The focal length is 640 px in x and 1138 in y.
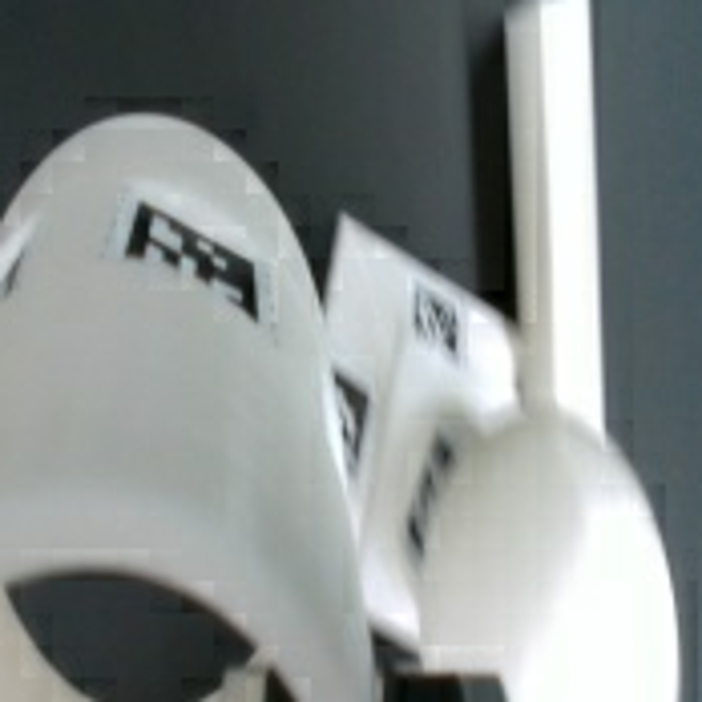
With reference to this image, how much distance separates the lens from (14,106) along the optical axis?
242 millimetres

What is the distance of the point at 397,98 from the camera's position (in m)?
0.27

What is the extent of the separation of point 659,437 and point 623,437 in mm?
19

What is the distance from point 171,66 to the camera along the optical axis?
0.25 metres

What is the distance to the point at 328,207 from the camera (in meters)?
0.27

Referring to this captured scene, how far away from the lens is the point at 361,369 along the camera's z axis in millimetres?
266

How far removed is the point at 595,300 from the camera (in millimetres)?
265

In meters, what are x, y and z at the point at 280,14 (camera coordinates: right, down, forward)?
(-0.029, -0.077, 0.261)

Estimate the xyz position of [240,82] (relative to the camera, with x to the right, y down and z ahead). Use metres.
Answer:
(-0.045, -0.062, 0.260)

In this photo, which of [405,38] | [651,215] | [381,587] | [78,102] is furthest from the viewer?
[651,215]

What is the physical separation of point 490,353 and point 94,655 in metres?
0.18

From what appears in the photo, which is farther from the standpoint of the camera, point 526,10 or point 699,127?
point 699,127

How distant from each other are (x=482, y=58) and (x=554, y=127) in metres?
0.04

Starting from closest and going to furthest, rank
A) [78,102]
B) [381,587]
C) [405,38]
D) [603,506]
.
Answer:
[603,506], [381,587], [78,102], [405,38]

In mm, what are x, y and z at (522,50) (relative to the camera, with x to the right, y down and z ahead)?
(71, -70, 271)

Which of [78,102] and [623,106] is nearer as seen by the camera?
[78,102]

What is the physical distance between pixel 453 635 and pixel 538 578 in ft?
0.08

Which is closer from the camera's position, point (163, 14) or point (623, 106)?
point (163, 14)

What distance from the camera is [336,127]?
26.9 cm

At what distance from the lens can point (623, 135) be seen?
297mm

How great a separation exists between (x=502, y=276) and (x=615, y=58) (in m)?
0.07

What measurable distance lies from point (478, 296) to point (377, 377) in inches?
2.13

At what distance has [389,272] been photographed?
27.0 cm
